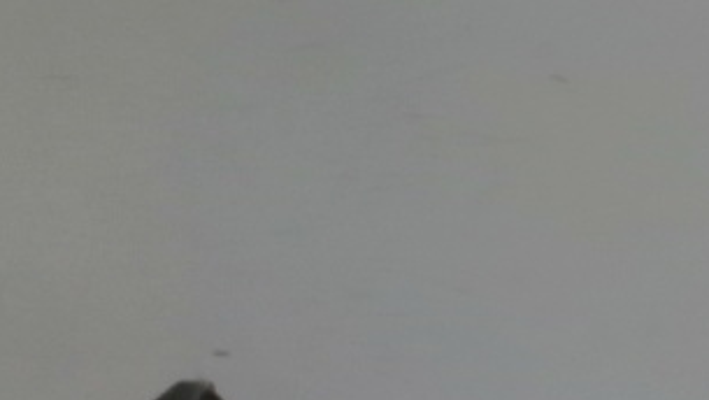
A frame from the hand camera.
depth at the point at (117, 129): 0.498 m
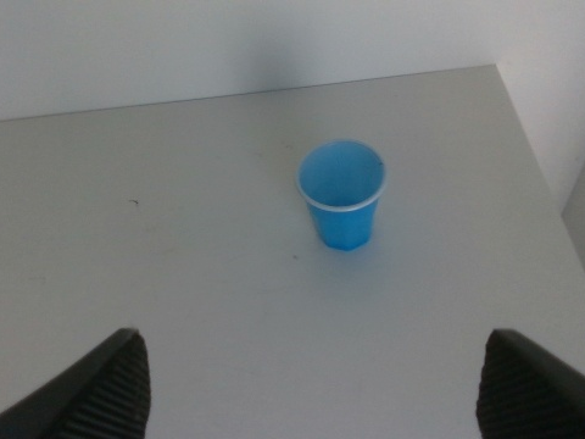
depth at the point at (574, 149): 0.701 m
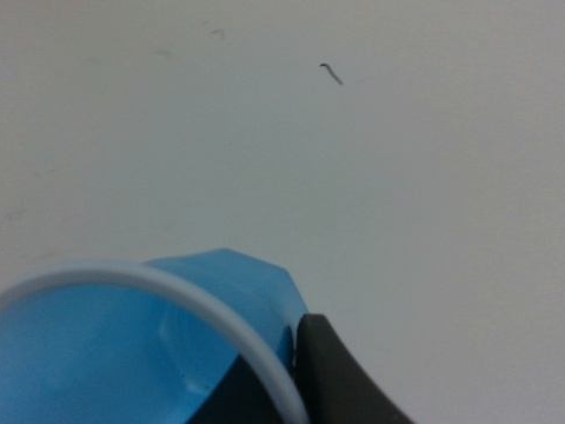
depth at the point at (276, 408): 0.081 m
